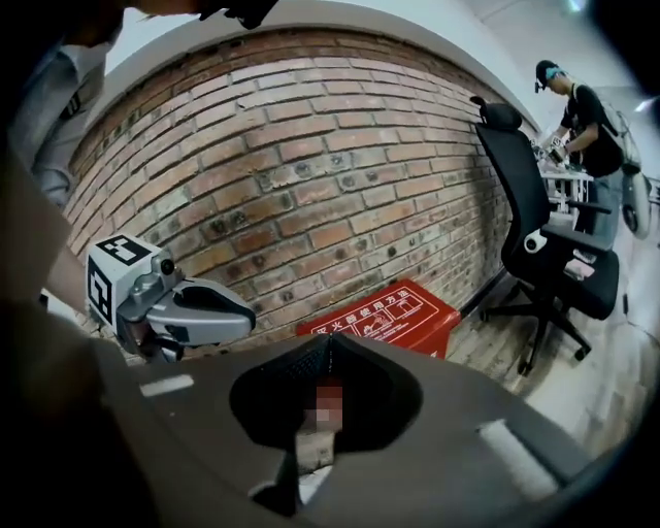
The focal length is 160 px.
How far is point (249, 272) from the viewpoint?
380mm

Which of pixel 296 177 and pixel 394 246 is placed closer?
pixel 296 177

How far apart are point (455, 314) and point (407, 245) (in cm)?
27.3

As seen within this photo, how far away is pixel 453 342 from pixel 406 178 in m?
0.847

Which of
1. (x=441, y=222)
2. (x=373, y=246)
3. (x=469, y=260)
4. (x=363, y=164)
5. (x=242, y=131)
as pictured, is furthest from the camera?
(x=469, y=260)

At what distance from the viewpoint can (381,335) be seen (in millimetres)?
303

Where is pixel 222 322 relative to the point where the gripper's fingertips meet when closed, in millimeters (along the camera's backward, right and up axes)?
(-14, -93, -6)

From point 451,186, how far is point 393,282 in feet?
1.511

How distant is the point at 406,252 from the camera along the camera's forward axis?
0.507 m

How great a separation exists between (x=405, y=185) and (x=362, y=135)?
20.3 cm

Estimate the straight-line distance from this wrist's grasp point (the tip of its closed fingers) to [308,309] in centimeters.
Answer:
36.6

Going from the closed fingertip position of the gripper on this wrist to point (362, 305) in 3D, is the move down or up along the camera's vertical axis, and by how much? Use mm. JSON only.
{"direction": "down", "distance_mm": 74}

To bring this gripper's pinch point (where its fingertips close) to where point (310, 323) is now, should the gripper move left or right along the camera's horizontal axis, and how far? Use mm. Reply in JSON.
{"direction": "left", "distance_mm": 48}

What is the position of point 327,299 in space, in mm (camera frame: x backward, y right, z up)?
(-463, -12, -125)

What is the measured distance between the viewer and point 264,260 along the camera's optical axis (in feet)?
1.262

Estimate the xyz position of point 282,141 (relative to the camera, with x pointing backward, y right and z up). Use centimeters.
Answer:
(-32.9, -12.4, 29.3)

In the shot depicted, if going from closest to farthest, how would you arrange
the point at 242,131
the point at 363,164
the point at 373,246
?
the point at 242,131, the point at 363,164, the point at 373,246

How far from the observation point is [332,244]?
1.411 feet

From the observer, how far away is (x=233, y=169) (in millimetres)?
312

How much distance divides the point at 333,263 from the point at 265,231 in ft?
0.664

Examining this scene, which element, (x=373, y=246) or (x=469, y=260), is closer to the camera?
(x=373, y=246)

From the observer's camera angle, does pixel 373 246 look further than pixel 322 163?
Yes

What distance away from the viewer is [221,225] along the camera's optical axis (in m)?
0.335

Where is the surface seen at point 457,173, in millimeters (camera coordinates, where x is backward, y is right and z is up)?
(-502, 531, 357)

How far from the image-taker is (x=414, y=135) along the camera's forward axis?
41.4cm

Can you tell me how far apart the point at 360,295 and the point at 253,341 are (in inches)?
14.77

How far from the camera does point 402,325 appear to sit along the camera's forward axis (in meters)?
0.309
